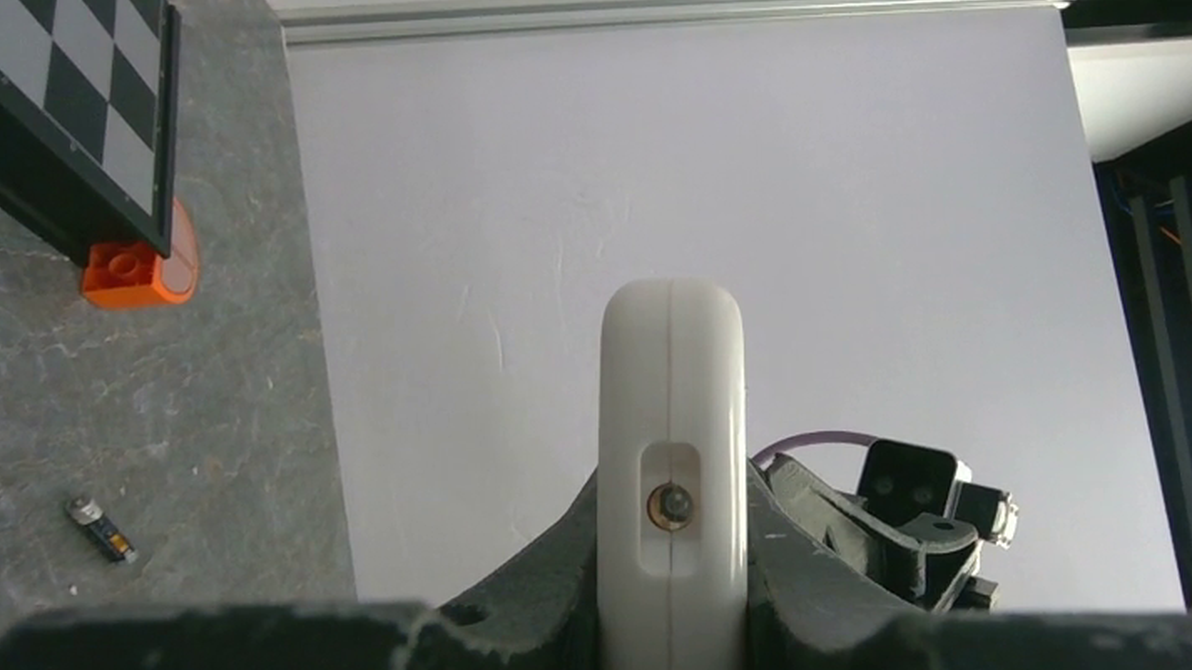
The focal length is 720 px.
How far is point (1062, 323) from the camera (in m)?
0.877
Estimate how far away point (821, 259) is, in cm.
83.6
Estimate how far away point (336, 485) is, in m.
0.678
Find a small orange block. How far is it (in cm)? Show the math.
Position in the image: (136, 279)
Edges: (90, 300), (197, 240)
Size in the image = √((197 - 90)² + (300 - 240)²) = 123 px
True size ≈ 6.1 cm
Distance from the camera = focal length × true size / size in the image = 720 × 6.1 / 123 = 35.7 cm
